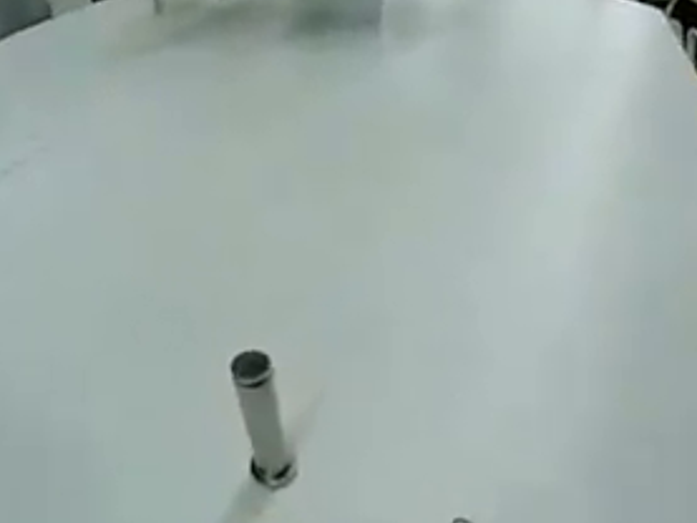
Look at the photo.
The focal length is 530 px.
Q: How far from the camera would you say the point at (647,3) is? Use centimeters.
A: 244.1
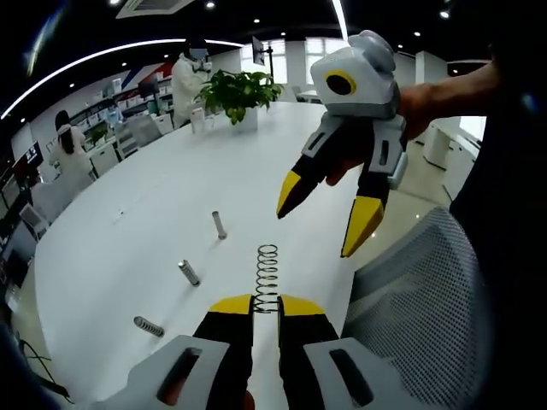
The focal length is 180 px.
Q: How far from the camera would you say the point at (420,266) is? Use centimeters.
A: 14.8
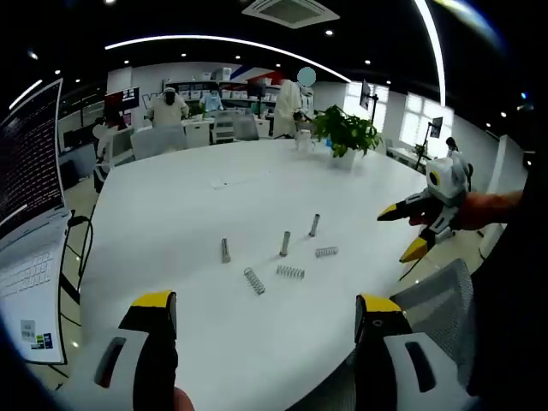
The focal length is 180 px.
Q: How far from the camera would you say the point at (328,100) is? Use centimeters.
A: 534.6
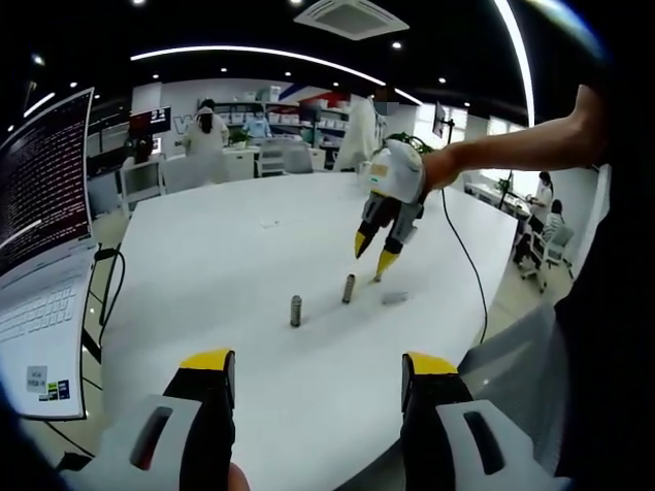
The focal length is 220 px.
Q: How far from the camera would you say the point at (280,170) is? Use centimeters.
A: 281.1
